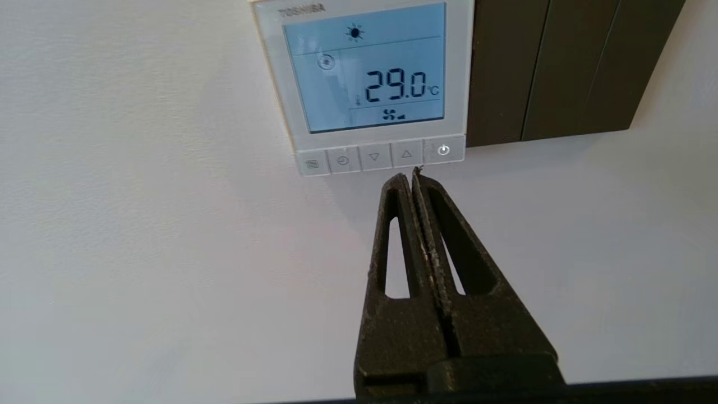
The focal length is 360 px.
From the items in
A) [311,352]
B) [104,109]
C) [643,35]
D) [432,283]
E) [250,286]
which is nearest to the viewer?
[432,283]

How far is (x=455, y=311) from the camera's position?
0.08 meters

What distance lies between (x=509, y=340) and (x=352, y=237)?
0.18m

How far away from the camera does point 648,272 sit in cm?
27.7

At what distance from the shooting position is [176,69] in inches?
6.96

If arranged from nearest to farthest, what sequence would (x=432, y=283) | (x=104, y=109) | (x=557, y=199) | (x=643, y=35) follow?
(x=432, y=283), (x=643, y=35), (x=104, y=109), (x=557, y=199)

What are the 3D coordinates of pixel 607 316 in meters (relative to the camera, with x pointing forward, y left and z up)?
(0.309, -0.213, -0.096)

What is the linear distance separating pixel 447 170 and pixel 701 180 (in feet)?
0.53

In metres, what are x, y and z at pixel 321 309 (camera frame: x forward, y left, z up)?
(0.293, 0.031, -0.085)

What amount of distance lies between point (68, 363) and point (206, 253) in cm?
20.9

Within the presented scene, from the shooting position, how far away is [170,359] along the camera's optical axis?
33.2 cm

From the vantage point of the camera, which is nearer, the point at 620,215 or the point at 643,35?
the point at 643,35

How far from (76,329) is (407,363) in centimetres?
34.7

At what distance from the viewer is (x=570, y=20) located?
0.501 feet

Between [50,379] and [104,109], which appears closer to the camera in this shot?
[104,109]

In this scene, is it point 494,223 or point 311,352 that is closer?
point 494,223

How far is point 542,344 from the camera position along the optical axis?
0.231ft

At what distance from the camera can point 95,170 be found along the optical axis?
210 mm

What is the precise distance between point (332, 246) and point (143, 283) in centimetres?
14.7

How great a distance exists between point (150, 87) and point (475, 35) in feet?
0.52

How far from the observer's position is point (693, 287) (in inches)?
11.31

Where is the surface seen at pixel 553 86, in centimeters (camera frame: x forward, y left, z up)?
(17.3, -9.3, 5.7)

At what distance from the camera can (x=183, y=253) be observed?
25.5 cm
